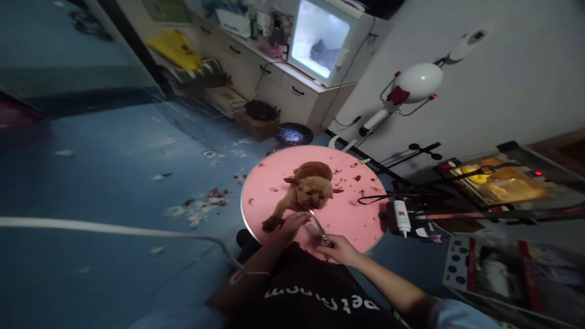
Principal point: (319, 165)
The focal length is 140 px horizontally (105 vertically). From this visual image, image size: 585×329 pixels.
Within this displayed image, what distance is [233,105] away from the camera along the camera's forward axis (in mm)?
1464

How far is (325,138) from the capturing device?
1.894 m

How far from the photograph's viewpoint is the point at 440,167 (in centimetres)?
122.0

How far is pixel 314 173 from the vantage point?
1.938ft

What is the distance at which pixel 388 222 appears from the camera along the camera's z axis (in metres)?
0.638

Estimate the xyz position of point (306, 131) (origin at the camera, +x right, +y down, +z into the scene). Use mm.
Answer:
(-112, -379, 1223)

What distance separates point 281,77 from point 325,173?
1106mm

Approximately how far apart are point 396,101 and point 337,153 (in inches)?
21.17

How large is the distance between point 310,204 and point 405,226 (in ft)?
1.406

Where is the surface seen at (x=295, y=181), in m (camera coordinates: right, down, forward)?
(-0.079, 0.072, 0.479)

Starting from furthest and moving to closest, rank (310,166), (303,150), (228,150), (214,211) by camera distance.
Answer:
(228,150)
(214,211)
(303,150)
(310,166)

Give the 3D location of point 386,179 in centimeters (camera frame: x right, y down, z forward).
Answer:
(89.2, 25.0, 192.5)

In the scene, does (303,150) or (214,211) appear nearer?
(303,150)

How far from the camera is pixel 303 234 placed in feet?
1.852

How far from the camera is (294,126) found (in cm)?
128.0

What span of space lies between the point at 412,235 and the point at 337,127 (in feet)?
5.406

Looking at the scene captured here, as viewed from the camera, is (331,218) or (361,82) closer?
(331,218)

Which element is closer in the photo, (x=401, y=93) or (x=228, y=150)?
(x=401, y=93)

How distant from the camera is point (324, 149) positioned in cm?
84.1

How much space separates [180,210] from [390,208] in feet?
5.410

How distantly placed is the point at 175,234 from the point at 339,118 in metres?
2.131

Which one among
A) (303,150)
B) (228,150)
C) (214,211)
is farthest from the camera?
(228,150)

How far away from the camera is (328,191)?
17.46 inches
